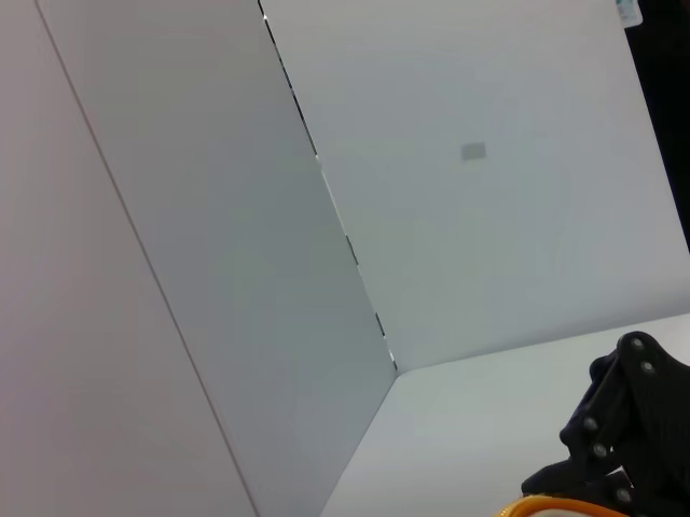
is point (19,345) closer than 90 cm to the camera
yes

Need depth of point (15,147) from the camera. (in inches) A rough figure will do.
18 in

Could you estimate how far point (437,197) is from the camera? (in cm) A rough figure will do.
88 cm

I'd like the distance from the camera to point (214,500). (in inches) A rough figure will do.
21 in

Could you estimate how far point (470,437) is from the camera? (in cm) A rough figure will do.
70 cm

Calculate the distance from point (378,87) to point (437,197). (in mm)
164 mm

